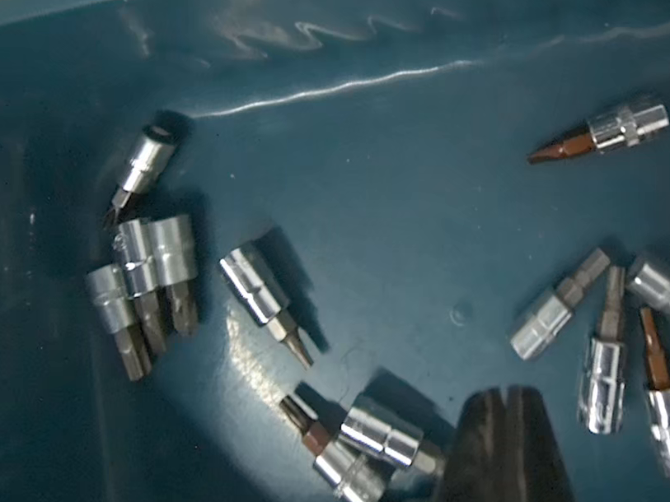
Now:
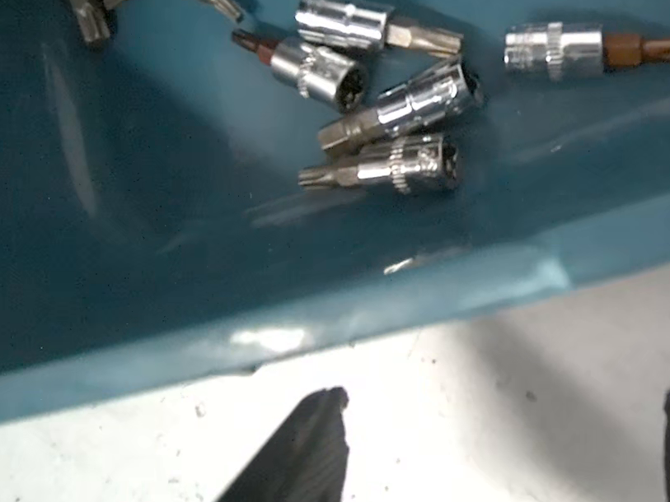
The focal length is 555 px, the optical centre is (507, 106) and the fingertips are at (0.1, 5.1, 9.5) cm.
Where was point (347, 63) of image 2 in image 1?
[380, 490]
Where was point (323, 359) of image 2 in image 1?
out of view
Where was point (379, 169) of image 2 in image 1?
out of view
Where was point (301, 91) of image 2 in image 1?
[336, 493]
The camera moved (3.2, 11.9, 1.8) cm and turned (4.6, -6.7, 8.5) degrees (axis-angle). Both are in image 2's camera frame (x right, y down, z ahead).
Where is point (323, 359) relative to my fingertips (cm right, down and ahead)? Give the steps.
Same point in image 1: out of view, so can't triangulate
Depth by eye: about 13.0 cm
Right of the camera: about -4.3 cm
Down from the camera: about 5.5 cm
Offset = (right, down, depth) - fingertips = (-4.3, 5.5, 13.0) - (0.1, 5.1, 9.5) = (-4.4, 0.4, 3.5) cm
Is that point where the fingertips would close? no
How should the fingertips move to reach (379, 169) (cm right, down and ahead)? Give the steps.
Same point in image 1: out of view, so can't triangulate
Depth by eye: about 12.3 cm
Right of the camera = (x - centre x) * depth / focal length = (379 - 507) * 12.3 / 555 = -2.8 cm
Down from the camera = (y - centre y) * depth / focal length = (169 - 106) * 12.3 / 555 = 1.4 cm
Offset = (right, down, depth) - fingertips = (-2.8, 1.4, 12.3) - (0.1, 5.1, 9.5) = (-2.9, -3.7, 2.8) cm
Is that point where the fingertips would close? no
